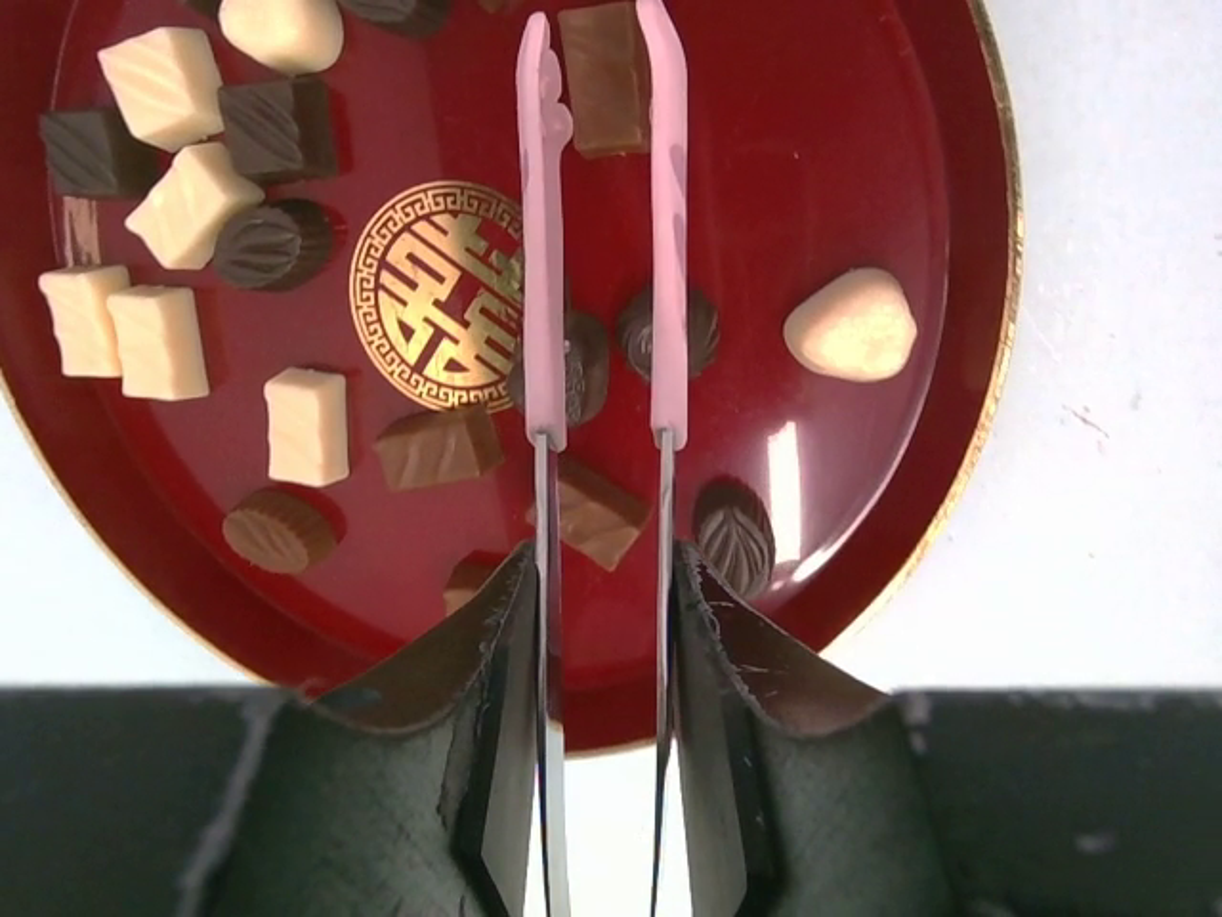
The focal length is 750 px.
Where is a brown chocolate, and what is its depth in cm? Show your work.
Location: (426, 449)
Edges: (381, 458), (497, 436)
Size in pixels = sqrt((497 - 381)**2 + (458 - 436)**2) = 118 px
Physical size ~ 3.7 cm
Distance from the camera = focal length * physical size / size in pixels = 750 * 3.7 / 118 = 23.5 cm
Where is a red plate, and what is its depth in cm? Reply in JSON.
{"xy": [850, 128], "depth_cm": 19.2}
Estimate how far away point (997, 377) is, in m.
0.184
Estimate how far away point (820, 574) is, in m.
0.233
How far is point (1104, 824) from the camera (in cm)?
3.1
